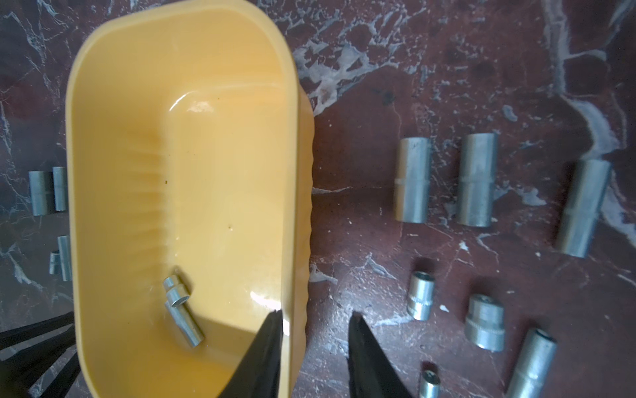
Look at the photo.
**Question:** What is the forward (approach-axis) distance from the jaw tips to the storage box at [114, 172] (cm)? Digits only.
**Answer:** 9.5

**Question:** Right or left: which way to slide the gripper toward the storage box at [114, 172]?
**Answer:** left

